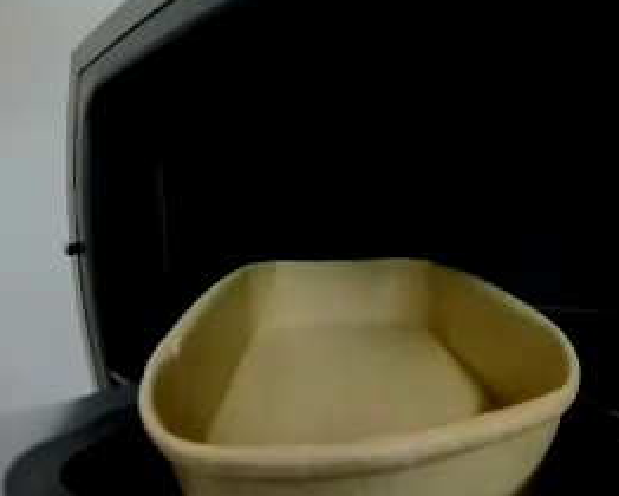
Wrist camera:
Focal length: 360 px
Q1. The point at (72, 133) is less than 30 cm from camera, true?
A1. Yes.

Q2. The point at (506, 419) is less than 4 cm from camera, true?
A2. No.

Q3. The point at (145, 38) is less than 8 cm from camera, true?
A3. No.

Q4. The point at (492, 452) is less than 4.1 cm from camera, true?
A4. No.

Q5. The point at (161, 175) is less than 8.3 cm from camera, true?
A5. No.

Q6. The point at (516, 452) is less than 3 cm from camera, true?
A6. No.

